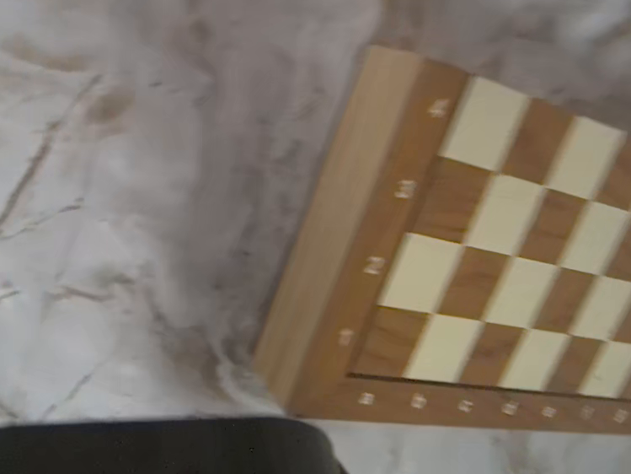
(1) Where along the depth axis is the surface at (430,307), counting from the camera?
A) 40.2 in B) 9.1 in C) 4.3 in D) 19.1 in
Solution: B
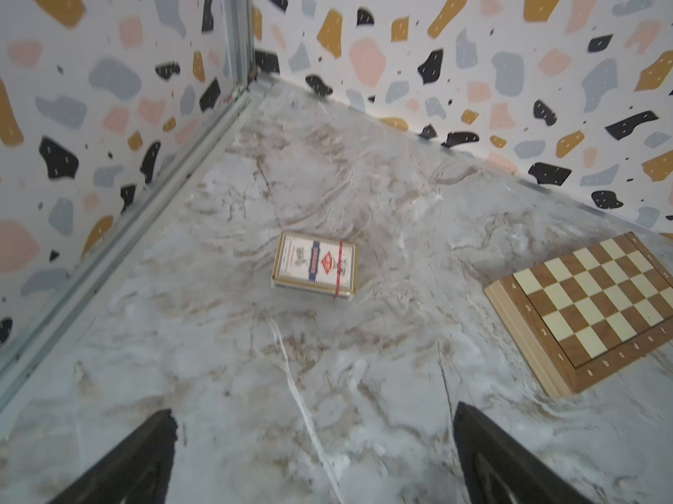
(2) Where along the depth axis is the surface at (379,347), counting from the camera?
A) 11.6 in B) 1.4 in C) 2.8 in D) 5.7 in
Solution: A
